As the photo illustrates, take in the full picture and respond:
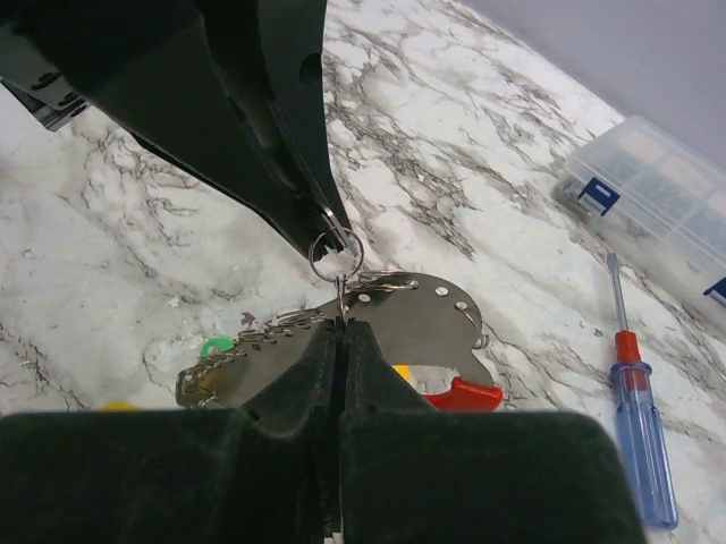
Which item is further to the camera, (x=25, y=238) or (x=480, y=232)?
(x=480, y=232)

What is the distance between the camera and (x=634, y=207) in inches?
13.83

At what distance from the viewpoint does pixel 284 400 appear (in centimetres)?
8.2

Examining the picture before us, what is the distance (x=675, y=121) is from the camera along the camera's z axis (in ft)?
1.616

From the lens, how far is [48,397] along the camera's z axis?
8.98 inches

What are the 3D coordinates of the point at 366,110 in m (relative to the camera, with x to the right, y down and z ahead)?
(0.000, -0.160, 0.430)

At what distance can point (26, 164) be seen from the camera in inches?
12.40

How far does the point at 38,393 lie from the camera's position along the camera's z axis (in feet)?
0.749

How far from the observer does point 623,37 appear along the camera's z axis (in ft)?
1.646

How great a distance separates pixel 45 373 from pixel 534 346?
295 millimetres

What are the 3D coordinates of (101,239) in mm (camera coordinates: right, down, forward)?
(-174, -23, 290)

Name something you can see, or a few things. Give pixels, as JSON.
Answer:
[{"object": "small split ring", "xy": [337, 256]}]

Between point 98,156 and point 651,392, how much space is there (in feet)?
1.373

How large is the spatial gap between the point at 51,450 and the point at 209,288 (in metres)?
0.264

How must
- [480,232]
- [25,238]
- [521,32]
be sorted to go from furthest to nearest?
[521,32], [480,232], [25,238]

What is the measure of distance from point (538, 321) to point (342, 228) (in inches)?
8.62

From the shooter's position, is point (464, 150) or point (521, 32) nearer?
point (464, 150)

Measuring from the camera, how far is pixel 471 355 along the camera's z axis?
0.526 feet
